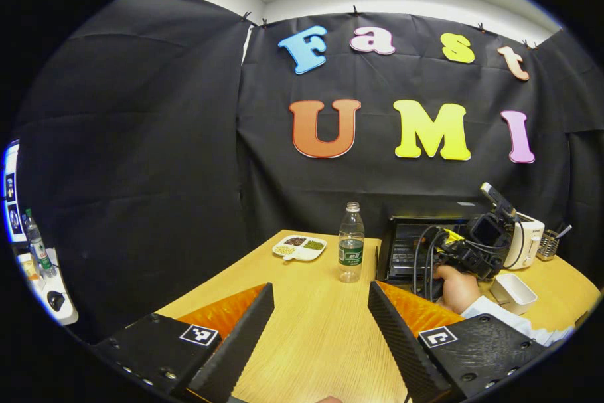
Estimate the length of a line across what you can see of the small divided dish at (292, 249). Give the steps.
Physical span ≈ 16.6 cm
Opposite edges: (273, 246), (324, 248)
Span in the image = √((324 − 273)² + (248 − 246)²) = 51 px
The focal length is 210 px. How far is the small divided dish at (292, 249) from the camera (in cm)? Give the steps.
Distance from the camera = focal length × physical span ÷ span in the image = 210 × 16.6 ÷ 51 = 68.4 cm
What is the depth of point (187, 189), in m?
0.66
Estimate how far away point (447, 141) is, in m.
0.81
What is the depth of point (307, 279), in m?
0.48
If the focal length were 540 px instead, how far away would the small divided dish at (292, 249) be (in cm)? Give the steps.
Distance from the camera = focal length × physical span ÷ span in the image = 540 × 16.6 ÷ 51 = 175.8 cm
